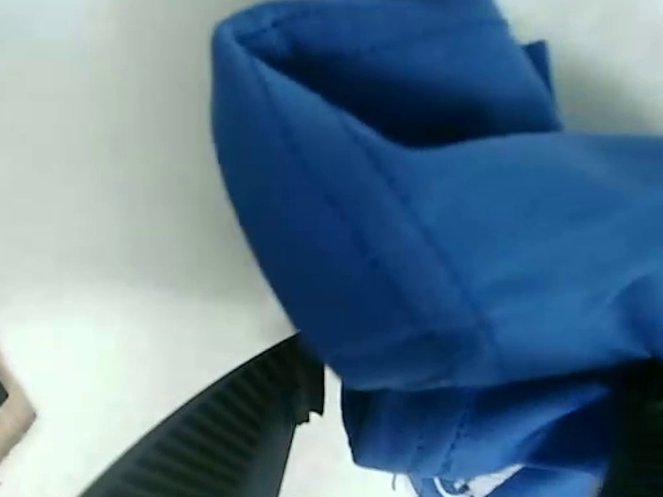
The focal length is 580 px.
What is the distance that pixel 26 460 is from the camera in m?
0.15

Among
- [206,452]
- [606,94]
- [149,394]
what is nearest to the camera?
[206,452]

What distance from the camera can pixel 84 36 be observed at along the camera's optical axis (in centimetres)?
11.8

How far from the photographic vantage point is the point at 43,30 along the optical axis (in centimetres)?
11.8

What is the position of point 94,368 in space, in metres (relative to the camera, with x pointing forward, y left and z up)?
(0.141, 0.056, -0.029)

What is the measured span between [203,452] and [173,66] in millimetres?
74

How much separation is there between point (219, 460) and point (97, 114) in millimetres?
74

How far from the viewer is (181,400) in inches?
5.65

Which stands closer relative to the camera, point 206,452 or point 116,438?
point 206,452

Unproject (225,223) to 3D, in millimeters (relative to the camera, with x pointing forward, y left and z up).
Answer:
(129, 23, 5)

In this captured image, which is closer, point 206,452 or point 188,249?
point 206,452

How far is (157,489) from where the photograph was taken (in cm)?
8.4

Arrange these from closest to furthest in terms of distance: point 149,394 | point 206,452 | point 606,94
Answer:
point 206,452 < point 606,94 < point 149,394

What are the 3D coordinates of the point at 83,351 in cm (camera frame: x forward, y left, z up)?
(14.0, 5.9, -2.5)

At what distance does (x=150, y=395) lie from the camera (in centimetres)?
14.3

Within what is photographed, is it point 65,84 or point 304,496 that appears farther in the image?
point 304,496

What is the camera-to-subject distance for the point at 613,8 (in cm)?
11.1

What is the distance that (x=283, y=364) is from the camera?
0.387ft

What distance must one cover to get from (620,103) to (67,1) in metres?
0.11

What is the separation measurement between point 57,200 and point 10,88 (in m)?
0.02

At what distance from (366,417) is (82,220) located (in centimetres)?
7.4

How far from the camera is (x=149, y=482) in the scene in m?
0.09

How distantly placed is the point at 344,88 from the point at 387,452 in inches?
2.67
